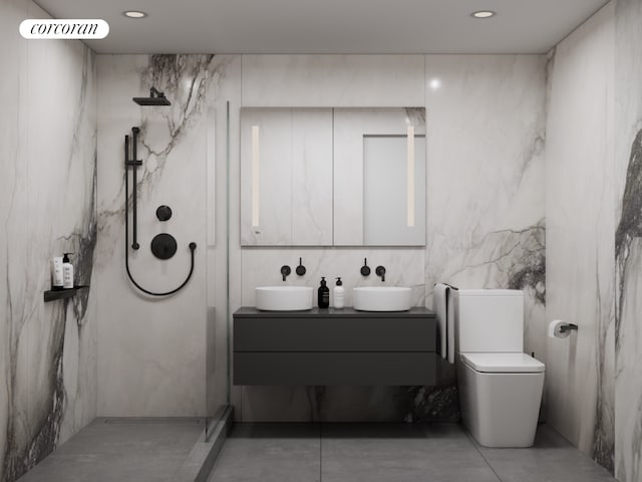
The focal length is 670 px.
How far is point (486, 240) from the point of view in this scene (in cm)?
429

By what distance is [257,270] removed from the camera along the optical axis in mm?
4289

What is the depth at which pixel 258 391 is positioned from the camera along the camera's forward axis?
169 inches

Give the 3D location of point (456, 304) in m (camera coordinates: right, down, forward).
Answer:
(0.85, 0.40, 4.18)

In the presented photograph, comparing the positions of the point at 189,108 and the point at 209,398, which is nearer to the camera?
the point at 209,398

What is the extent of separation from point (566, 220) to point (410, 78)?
1311 mm

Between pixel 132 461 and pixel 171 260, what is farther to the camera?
pixel 171 260

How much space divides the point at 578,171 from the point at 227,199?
2.02m

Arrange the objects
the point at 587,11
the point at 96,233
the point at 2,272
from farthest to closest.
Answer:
the point at 96,233 → the point at 587,11 → the point at 2,272

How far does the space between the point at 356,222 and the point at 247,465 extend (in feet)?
5.34

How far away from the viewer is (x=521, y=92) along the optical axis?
4293 millimetres

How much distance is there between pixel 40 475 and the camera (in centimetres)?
323

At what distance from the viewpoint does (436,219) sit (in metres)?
4.29

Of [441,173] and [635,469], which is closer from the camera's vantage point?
[635,469]

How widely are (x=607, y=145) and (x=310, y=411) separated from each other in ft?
7.75

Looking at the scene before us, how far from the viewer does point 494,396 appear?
12.0ft

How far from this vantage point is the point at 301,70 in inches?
169

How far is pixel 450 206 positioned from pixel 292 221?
1020 millimetres

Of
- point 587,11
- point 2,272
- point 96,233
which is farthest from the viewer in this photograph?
point 96,233

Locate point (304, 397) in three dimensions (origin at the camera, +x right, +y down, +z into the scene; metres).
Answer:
(-0.11, 1.00, 4.29)

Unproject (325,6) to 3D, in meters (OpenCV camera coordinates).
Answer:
(0.02, -1.19, 3.40)

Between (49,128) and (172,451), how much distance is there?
184 centimetres

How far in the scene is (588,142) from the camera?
3639mm
